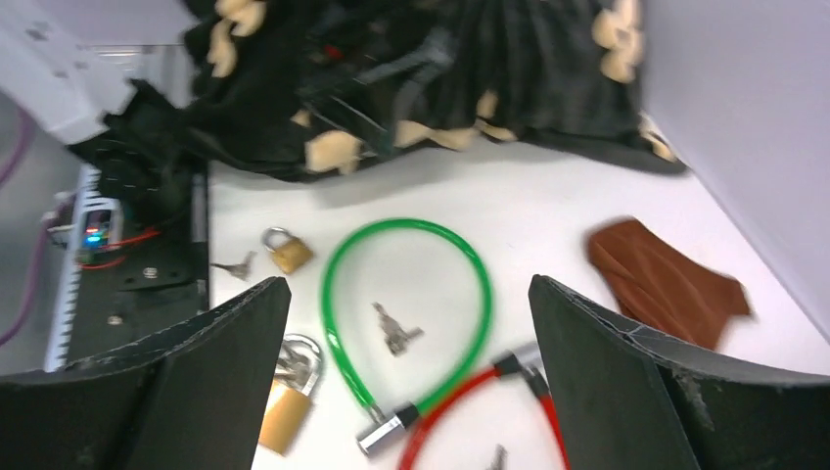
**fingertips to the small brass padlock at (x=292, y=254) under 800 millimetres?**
yes

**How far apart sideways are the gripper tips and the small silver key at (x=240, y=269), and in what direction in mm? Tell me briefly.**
Approximately 183 millimetres left.

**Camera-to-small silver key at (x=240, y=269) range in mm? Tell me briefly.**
About 452 millimetres.

